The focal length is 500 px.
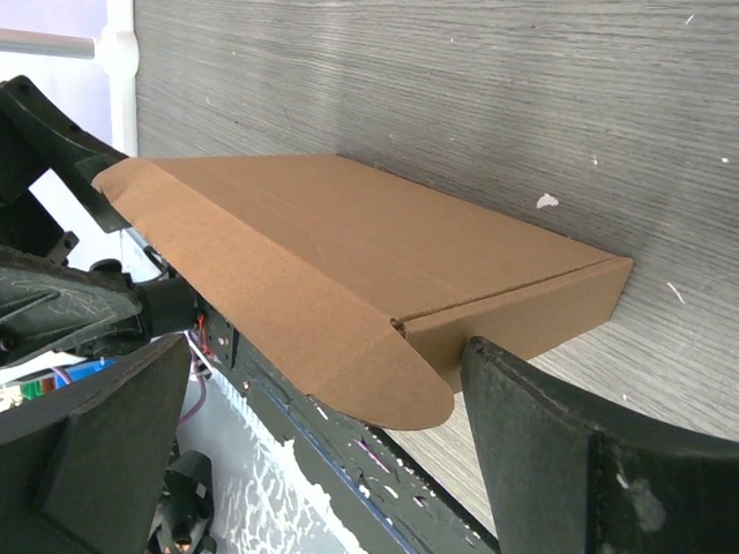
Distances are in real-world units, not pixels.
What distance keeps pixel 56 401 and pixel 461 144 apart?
0.740 feet

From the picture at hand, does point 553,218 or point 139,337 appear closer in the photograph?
point 553,218

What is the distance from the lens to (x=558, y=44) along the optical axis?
0.219 meters

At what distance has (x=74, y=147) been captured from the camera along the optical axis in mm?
270

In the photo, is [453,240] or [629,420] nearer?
[629,420]

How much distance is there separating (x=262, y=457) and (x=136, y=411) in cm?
43.7

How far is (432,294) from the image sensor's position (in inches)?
5.95

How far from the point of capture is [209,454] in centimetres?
62.8

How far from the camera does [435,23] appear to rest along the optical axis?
0.264 metres

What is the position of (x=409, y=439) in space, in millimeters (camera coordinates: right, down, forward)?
(26, 109, 337)

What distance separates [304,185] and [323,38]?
141mm

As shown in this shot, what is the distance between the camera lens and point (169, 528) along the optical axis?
614 millimetres

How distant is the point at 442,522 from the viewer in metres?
0.325

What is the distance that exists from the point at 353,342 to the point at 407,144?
18.8cm

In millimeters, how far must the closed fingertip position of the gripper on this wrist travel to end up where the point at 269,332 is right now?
16

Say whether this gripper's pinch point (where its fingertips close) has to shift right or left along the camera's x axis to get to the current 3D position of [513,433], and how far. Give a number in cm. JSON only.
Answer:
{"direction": "right", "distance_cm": 4.5}

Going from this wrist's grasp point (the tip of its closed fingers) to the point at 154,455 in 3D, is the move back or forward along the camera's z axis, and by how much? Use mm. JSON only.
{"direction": "back", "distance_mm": 33}

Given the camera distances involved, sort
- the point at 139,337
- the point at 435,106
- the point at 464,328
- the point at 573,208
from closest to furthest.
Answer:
the point at 464,328
the point at 573,208
the point at 435,106
the point at 139,337

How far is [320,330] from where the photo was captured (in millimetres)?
139

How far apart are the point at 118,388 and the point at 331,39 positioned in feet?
0.959

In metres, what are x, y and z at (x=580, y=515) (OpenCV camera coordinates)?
(0.033, 0.038, 0.081)

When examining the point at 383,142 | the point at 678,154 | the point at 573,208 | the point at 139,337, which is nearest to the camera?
the point at 678,154

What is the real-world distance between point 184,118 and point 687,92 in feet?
1.555

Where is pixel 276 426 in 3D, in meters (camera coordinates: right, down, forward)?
(-0.090, 0.144, 0.472)

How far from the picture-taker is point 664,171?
0.198 metres

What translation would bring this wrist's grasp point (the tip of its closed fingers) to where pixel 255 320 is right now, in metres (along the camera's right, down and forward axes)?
(-0.020, -0.007, 0.003)
